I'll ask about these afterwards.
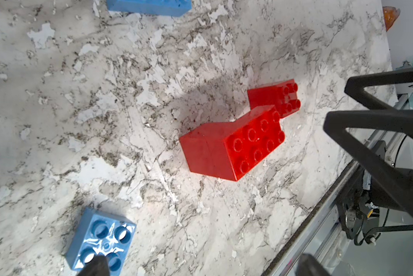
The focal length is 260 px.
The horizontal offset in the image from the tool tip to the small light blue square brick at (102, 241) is 62 millimeters to the left.
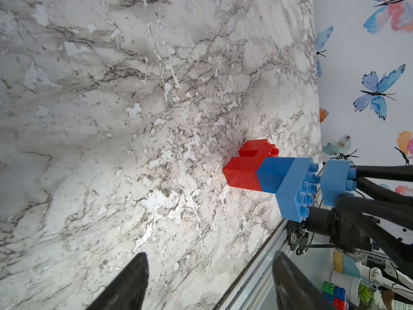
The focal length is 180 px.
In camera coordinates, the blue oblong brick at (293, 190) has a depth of 166 millimeters.
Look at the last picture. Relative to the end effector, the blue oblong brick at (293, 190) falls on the right.
